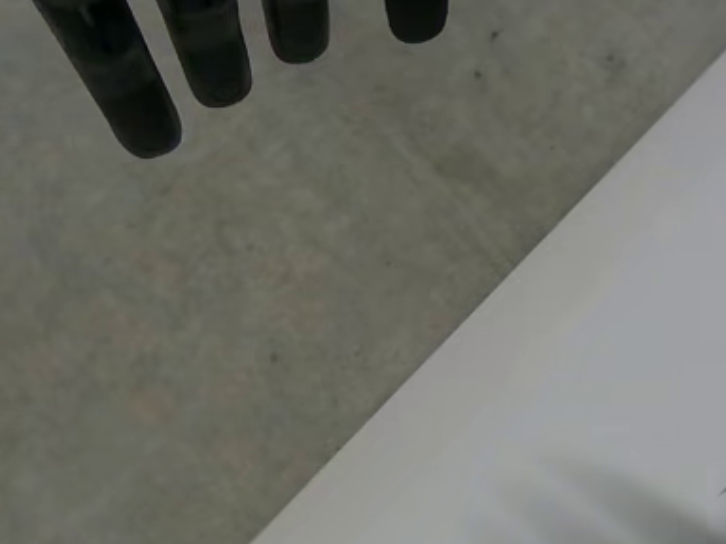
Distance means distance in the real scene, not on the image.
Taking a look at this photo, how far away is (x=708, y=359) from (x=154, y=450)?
1.526 ft

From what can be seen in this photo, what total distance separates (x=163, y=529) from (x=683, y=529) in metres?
0.490

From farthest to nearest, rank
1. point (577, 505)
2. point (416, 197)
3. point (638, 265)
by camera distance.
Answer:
point (416, 197) → point (638, 265) → point (577, 505)

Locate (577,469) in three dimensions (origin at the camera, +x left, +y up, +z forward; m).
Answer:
(-0.104, -0.096, 0.348)

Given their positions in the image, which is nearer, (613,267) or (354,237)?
(613,267)

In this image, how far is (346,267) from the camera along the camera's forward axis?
0.661 metres

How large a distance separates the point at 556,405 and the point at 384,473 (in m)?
0.169

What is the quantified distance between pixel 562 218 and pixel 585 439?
36.9cm

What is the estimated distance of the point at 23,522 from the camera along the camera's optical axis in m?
0.618

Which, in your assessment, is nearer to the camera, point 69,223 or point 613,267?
point 613,267

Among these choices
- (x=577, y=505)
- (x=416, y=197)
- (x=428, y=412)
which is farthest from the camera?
(x=416, y=197)

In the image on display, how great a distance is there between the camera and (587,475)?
338mm

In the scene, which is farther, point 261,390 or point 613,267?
point 261,390

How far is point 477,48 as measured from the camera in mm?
678

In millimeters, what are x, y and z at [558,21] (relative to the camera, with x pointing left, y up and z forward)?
(-183, 234, 693)

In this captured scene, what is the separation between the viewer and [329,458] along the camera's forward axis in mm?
662

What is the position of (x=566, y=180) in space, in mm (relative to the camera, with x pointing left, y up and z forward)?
(-194, 87, 699)

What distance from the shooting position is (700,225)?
0.455 m

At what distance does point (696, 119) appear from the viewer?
0.620 meters

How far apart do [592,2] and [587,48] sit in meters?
0.042

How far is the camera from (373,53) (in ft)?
2.167

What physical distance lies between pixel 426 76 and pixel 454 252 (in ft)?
0.520

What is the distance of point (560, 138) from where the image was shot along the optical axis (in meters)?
0.696
